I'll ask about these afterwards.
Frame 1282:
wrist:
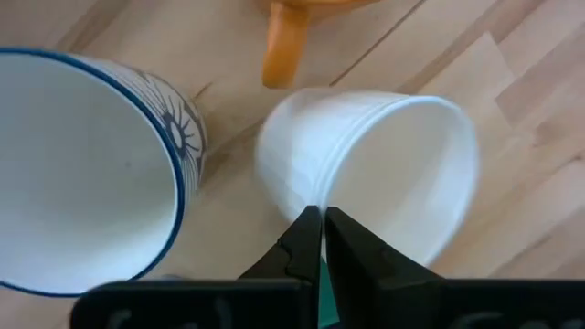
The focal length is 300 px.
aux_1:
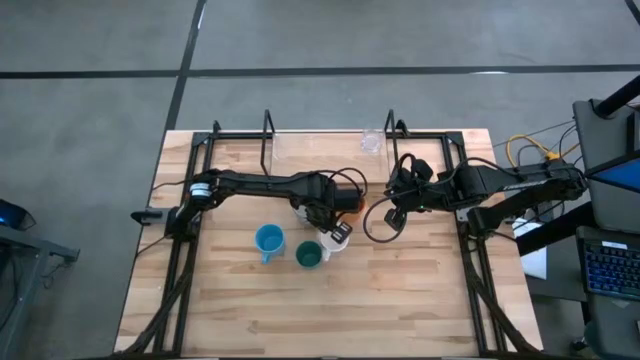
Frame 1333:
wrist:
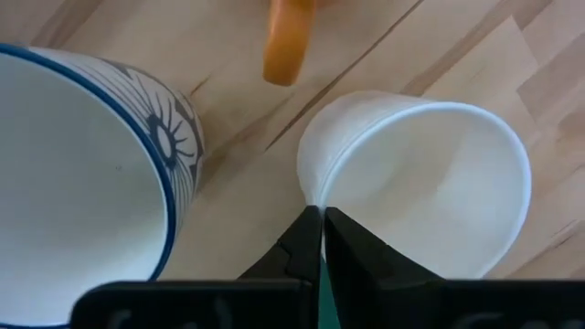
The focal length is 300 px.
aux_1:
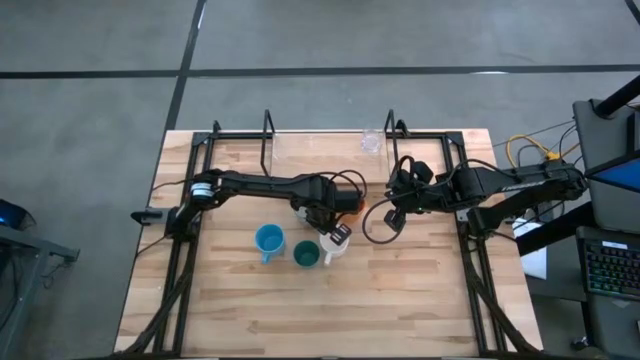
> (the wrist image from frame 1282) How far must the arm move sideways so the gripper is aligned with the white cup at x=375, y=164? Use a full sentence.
To line the gripper up with the white cup at x=375, y=164, it needs to move 3.2 centimetres to the right.
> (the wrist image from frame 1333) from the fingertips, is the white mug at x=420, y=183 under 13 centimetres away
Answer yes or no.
Yes.
